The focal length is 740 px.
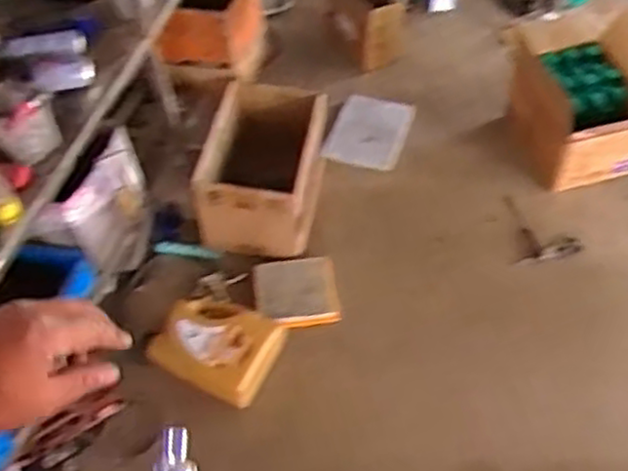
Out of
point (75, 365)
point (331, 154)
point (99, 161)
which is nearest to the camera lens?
point (75, 365)

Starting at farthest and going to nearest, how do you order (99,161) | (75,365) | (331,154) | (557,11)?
(557,11) > (331,154) > (99,161) > (75,365)

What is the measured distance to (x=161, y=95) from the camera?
207.4 centimetres

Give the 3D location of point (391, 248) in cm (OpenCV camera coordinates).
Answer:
(21.3, 3.5, 201.6)

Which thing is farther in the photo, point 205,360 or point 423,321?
point 423,321

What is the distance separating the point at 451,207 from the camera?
6.717ft

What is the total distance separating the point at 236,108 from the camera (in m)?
2.008

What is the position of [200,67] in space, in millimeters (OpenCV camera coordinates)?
(-309, -456, 2009)

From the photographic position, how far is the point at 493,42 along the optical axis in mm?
2527

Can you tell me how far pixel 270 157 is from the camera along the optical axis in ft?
6.343

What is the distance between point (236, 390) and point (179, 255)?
1.494ft

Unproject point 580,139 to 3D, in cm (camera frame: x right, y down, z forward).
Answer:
(73.6, -26.4, 201.8)

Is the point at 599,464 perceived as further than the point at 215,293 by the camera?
No

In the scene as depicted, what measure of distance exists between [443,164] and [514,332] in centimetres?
53.2

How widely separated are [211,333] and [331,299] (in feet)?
1.069

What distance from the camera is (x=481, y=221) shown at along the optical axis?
79.13 inches

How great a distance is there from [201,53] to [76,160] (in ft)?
1.685

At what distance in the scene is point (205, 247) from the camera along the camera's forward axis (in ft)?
6.427

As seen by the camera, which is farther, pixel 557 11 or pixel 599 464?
pixel 557 11

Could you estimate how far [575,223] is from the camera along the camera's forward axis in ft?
6.654

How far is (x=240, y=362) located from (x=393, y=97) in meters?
1.204

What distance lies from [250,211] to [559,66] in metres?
1.022

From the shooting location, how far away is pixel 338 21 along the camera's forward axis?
92.54 inches
